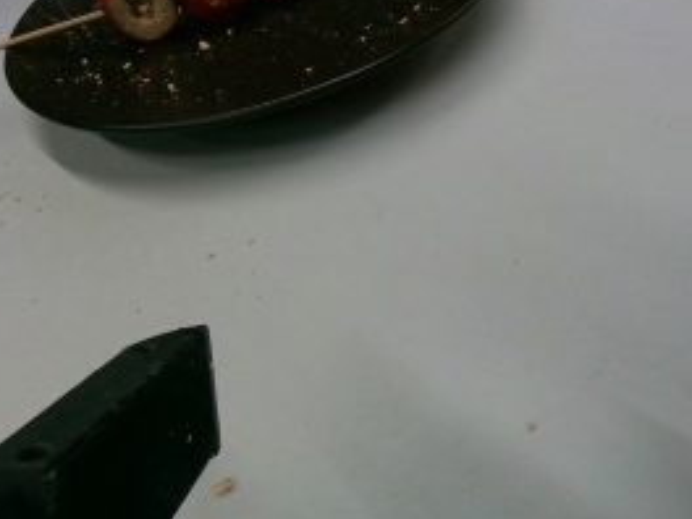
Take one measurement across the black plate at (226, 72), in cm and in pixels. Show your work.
True size: about 15.4 cm
Edge pixels: (20, 97), (454, 20)
Apparent size = sqrt((454 - 20)^2 + (97 - 20)^2) = 441 px
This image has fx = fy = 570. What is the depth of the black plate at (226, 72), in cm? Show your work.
Distance from the camera = focal length * true size / apparent size = 570 * 15.4 / 441 = 19.9 cm
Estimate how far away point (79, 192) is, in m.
0.198
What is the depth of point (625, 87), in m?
0.189
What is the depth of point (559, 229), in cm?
15.6
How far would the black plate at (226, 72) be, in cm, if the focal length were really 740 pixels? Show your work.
Distance from the camera = focal length * true size / apparent size = 740 * 15.4 / 441 = 25.8 cm
